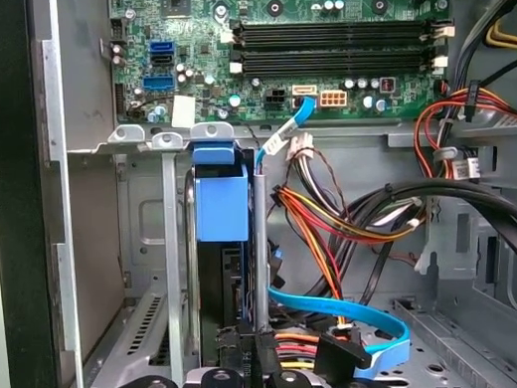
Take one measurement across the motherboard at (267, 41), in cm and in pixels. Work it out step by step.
Physical size ≈ 23.8 cm
Opposite edges: (109, 41), (445, 41)
Size in pixels = 445 − 109 = 336 px
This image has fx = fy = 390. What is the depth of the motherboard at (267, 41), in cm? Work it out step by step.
Depth = focal length × physical size ÷ size in pixels = 390 × 23.8 ÷ 336 = 27.6 cm
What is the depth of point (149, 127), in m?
0.300
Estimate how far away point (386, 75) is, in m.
0.285
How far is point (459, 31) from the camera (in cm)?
29.0
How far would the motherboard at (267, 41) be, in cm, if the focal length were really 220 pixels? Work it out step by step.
Depth = focal length × physical size ÷ size in pixels = 220 × 23.8 ÷ 336 = 15.6 cm
